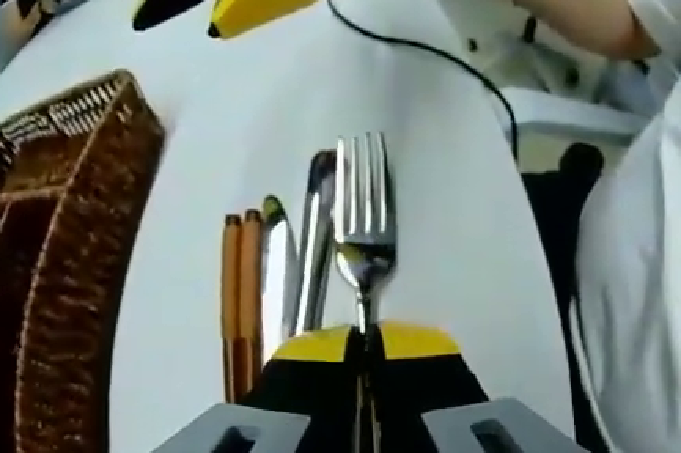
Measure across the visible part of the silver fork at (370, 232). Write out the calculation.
Physical size ≈ 2.7 cm
Edges: (334, 232), (395, 232)
Size in pixels = 395 - 334 = 61 px
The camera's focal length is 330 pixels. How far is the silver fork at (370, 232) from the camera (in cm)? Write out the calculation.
Depth = focal length × physical size / size in pixels = 330 × 2.7 / 61 = 14.6 cm
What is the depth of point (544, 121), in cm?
31.3
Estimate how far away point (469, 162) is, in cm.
16.8
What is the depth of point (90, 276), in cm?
12.6
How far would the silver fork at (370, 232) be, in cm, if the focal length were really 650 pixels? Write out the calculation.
Depth = focal length × physical size / size in pixels = 650 × 2.7 / 61 = 28.8 cm
